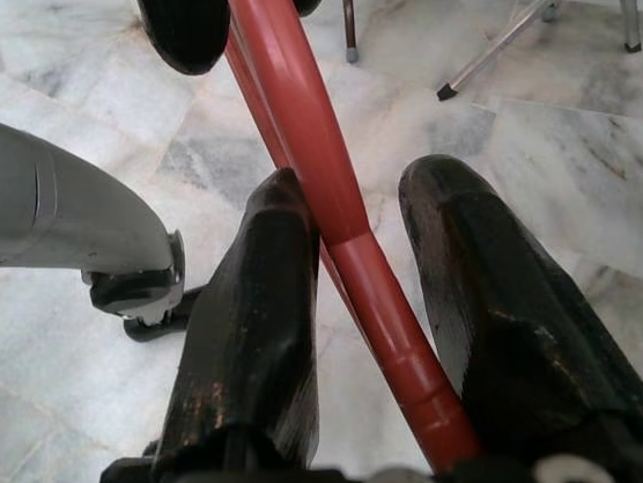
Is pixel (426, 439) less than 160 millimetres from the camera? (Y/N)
Y
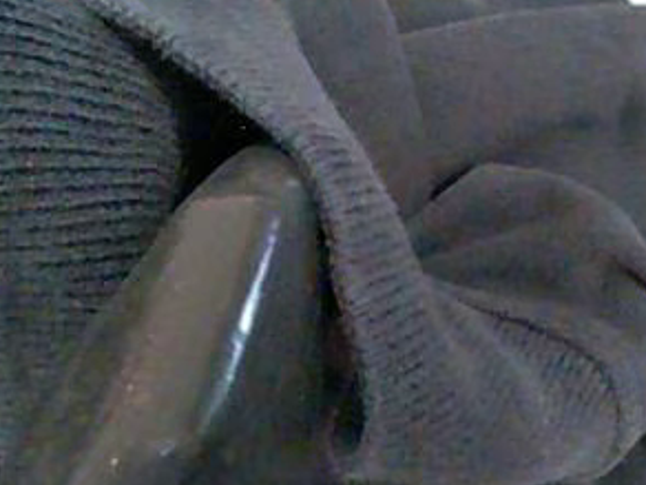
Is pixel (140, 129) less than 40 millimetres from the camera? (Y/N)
N
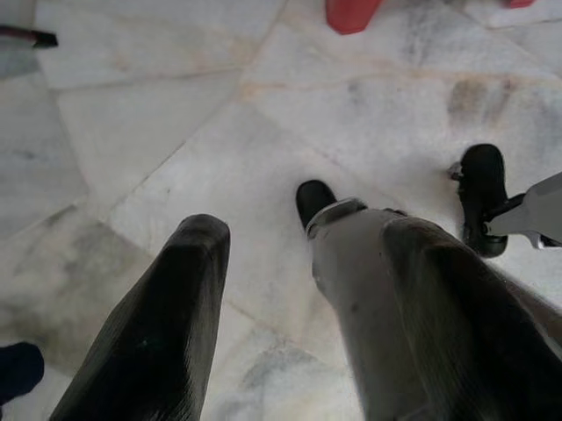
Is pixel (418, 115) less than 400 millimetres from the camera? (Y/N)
N
